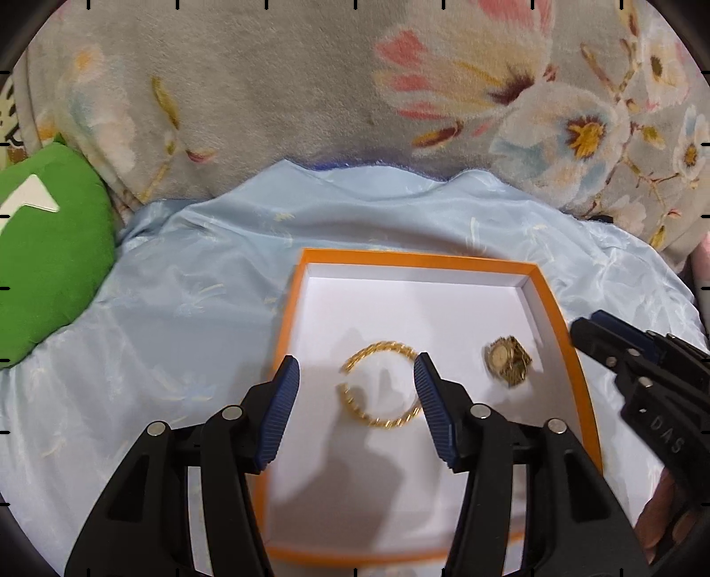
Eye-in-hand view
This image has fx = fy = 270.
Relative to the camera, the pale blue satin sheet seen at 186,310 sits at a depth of 19.8 cm.
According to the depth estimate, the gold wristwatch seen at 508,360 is 16.7 cm from the camera.
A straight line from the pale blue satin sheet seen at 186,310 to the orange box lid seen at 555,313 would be 30.5 cm long.
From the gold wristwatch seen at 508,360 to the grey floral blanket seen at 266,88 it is 31.0 cm.
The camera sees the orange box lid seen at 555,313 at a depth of 17.8 cm.
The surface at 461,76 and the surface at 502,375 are 26.1 cm apart.
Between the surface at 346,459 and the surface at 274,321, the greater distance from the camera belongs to the surface at 274,321.
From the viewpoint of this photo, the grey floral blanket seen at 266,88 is 19.9 cm away.
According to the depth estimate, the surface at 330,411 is 15.6 cm from the camera.
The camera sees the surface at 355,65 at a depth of 18.5 cm.
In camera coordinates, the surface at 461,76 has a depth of 18.3 cm.
